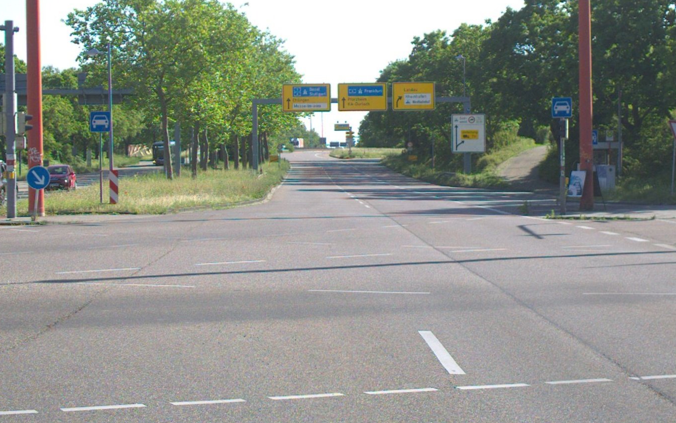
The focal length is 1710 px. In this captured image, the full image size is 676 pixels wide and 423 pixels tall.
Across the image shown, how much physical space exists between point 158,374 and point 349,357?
1817 millimetres

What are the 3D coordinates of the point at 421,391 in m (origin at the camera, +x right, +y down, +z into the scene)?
(0.57, 1.22, 11.74)

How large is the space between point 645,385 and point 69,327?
603 cm

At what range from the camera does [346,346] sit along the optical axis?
47.2 ft

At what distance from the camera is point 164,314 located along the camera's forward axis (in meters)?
17.2

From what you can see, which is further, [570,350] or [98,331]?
[98,331]

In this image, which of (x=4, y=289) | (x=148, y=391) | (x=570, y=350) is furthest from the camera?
(x=4, y=289)

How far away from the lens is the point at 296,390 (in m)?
11.7

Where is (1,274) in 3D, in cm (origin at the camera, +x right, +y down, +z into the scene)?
(-460, 85, 2320)

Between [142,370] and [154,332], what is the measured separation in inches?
111

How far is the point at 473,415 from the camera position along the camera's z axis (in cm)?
1065

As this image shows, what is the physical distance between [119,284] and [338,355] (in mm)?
7818

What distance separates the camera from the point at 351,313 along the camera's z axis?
17.5 meters

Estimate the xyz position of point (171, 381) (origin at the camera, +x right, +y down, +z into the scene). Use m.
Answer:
(-1.19, 1.21, 12.20)

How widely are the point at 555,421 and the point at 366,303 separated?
8.39 metres

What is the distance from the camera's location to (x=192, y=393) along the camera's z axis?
11.7 metres

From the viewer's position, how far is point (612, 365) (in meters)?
13.3

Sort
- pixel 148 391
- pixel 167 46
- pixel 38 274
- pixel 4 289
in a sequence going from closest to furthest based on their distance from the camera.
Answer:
pixel 148 391
pixel 4 289
pixel 38 274
pixel 167 46

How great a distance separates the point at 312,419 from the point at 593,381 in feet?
8.76

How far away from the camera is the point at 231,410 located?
1089cm

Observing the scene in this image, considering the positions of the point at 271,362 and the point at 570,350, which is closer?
the point at 271,362

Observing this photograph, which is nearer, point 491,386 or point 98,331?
point 491,386

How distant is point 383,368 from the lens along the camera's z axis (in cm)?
1298
